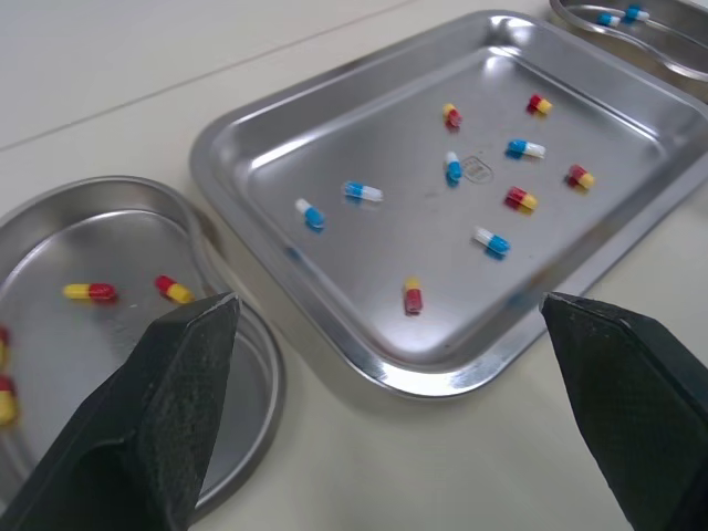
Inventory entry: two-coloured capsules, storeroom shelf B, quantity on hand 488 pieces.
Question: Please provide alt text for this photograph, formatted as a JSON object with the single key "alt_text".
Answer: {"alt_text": "Two-coloured capsules scattered in a rectangular metal tray, with round metal dishes nearby and dark gripper fingers in the foreground"}

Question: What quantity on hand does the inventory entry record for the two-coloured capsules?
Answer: 488 pieces

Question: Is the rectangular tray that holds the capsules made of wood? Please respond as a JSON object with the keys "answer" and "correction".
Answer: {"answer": "no", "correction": "The rectangular tray is made of shiny, silver-coloured metal rather than wood."}

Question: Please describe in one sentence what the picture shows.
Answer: The picture shows red-and-yellow and blue-and-white capsules lying in metal containers on a pale surface, with two dark gripper fingers at the lower edge.

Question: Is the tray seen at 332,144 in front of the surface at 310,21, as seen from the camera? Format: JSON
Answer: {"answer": true}

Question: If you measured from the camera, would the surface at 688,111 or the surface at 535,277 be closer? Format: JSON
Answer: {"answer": "surface at 535,277"}

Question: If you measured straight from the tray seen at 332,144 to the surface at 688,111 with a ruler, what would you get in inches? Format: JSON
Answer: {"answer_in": 9.4}

